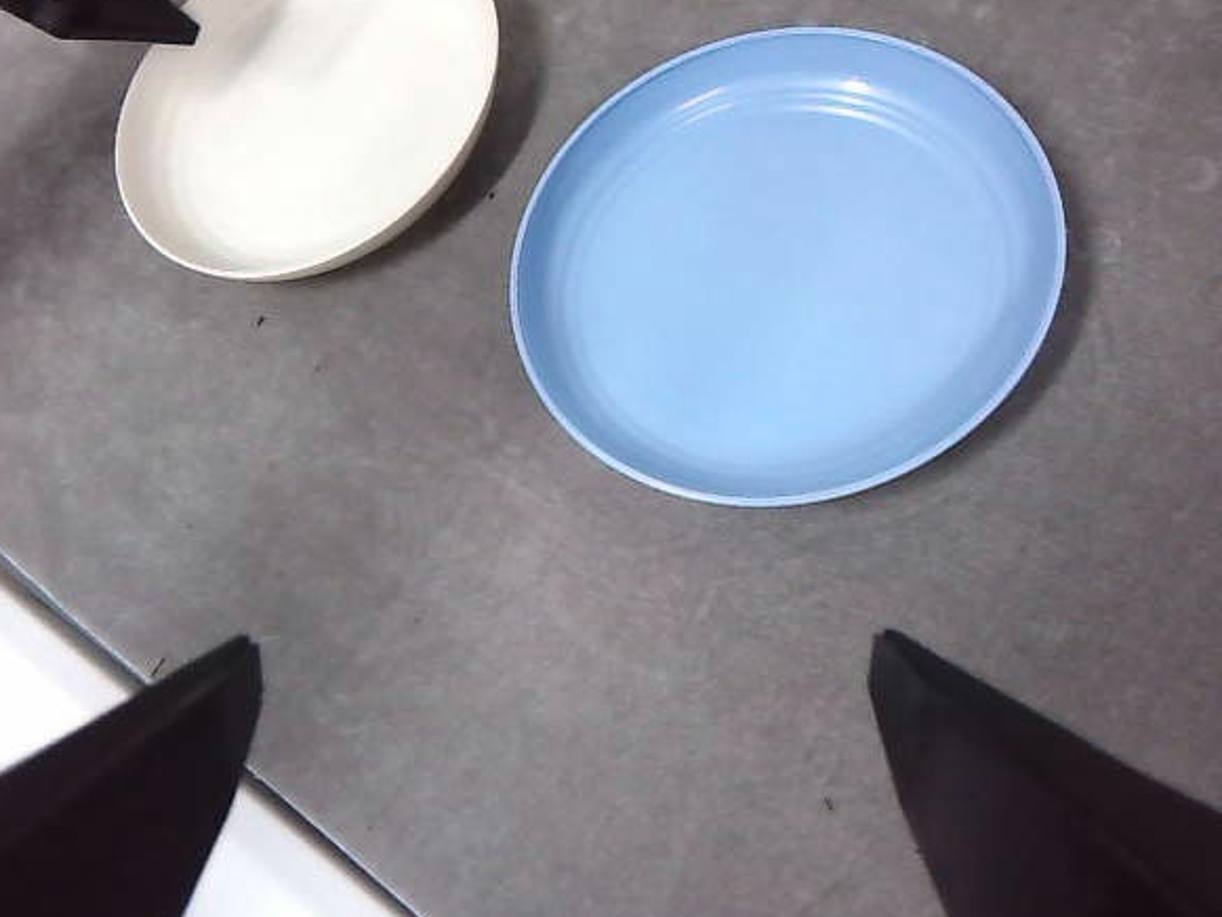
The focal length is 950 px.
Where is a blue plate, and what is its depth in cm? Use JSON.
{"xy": [789, 259], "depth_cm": 37.0}
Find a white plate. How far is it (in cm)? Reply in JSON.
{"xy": [280, 144], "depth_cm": 46.8}
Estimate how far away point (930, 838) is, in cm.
10.7
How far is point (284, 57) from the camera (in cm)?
48.6
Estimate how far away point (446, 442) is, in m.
0.391
